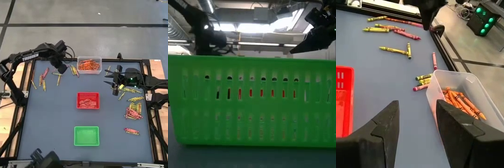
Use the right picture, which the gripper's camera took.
1. Tell me which of the point at (x=484, y=56) and the point at (x=498, y=92) sits nearer to the lens.
the point at (x=498, y=92)
2. Tell me which of the point at (x=404, y=41) and the point at (x=470, y=62) sits nearer to the lens.
the point at (x=404, y=41)
3. Tell me which of the point at (x=340, y=101) and the point at (x=483, y=72) sits nearer to the lens.
the point at (x=340, y=101)
